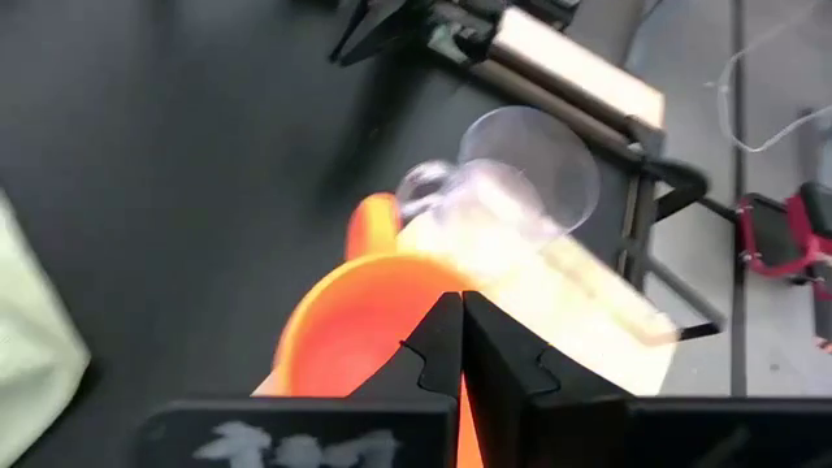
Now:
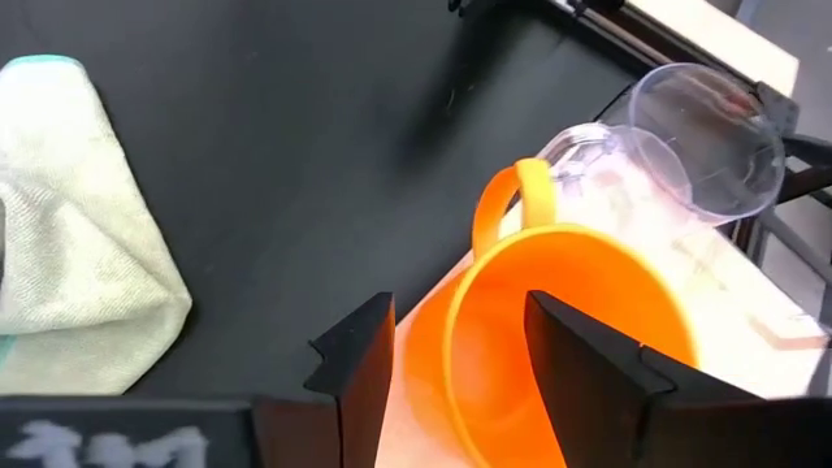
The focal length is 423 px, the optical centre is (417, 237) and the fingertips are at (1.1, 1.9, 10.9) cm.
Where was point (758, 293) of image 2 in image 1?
[622, 297]
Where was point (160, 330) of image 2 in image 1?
[50, 395]
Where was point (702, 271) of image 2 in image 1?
[571, 280]
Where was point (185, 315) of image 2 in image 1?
[80, 376]
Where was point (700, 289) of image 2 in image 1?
[568, 297]
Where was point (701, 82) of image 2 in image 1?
[526, 122]
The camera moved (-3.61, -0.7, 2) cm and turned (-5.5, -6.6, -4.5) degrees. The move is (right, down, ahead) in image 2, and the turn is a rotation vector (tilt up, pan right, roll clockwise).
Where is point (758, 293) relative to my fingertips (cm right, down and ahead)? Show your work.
In image 1: (622, 297)
Lens distortion: small
Corrected for the turn = (622, 297) rotated by (5.5, 6.6, 4.5) degrees = (679, 277)
Shift in x = 679 - 758 = -79 px
Pixels from centre = 679 - 417 = 262 px
Depth = (focal length × move right - pixels from centre × move ahead) / shift = (423 × (-3.61) - 262 × 2) / (-79) = (-1527.03 - 524) / (-79) = -2051.03 / (-79) = 26.0 cm
Right of the camera ≈ 21.3 cm
Down from the camera ≈ 3.5 cm
Offset = (right, down, depth) - fingertips = (21.3, 3.5, 26.0) - (1.1, 1.9, 10.9) = (20.2, 1.6, 15.1) cm
Between the fingers? no
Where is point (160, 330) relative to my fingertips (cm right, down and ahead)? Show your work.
In image 1: (50, 395)
Lens distortion: small
Corrected for the turn = (50, 395) rotated by (5.5, 6.6, 4.5) degrees = (128, 315)
Shift in x = 128 - 160 = -32 px
Pixels from centre = 128 - 417 = -289 px
Depth = (focal length × move right - pixels from centre × move ahead) / shift = (423 × (-3.61) - (-289) × 2) / (-32) = (-1527.03 - (-578)) / (-32) = -949.03 / (-32) = 29.7 cm
Right of the camera ≈ -18.2 cm
Down from the camera ≈ 6.7 cm
Offset = (right, down, depth) - fingertips = (-18.2, 6.7, 29.7) - (1.1, 1.9, 10.9) = (-19.3, 4.8, 18.8) cm
Between the fingers? no
